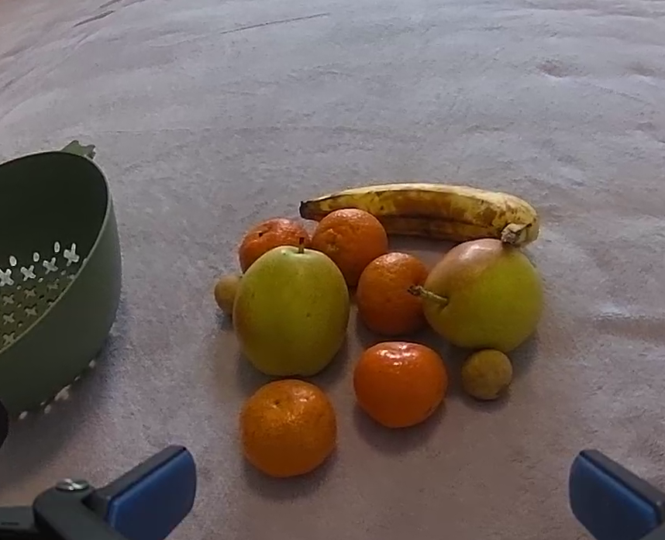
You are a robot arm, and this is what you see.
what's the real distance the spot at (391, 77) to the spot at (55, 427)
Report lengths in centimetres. 44.0
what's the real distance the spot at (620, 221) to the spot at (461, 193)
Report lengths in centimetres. 11.8
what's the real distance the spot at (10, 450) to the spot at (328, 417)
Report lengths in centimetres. 20.2
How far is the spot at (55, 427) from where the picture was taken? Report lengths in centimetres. 31.0
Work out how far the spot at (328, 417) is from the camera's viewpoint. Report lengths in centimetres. 26.7
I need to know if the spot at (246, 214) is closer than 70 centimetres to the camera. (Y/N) Y
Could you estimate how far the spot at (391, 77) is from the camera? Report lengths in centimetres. 56.1
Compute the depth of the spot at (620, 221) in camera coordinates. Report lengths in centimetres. 36.9
